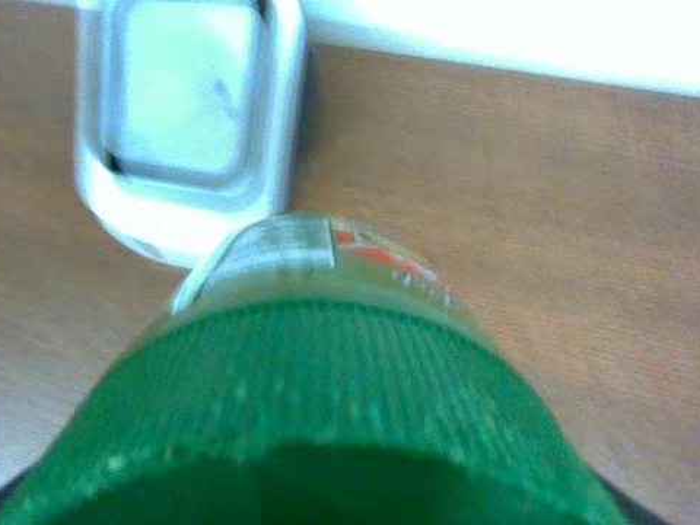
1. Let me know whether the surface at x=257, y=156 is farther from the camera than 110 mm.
yes
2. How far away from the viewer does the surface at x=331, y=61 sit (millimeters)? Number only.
262
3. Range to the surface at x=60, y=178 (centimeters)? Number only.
26.7
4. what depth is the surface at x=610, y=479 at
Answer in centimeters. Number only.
22.2
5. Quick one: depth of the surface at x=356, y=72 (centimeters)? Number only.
26.0
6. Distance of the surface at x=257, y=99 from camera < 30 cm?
yes
